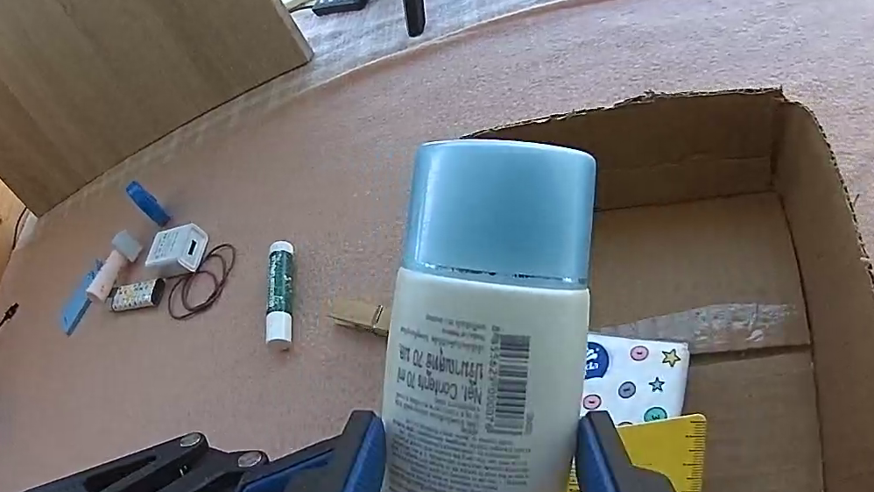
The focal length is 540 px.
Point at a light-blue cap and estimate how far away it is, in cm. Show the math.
Location: (500, 212)
Opposite edges: (410, 200), (591, 221)
Apparent span = sqrt((591 - 410)**2 + (221 - 200)**2) = 182 px
Physical span ~ 4.0 cm
Distance = focal length * physical span / apparent span = 540 * 4.0 / 182 = 11.9 cm
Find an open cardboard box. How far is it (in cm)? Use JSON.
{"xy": [849, 293], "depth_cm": 15.9}
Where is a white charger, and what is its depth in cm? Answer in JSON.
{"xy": [176, 246], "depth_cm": 36.5}
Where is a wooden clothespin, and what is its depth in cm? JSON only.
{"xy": [355, 316], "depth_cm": 28.3}
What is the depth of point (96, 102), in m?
0.472
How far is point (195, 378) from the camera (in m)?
0.328
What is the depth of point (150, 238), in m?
0.430
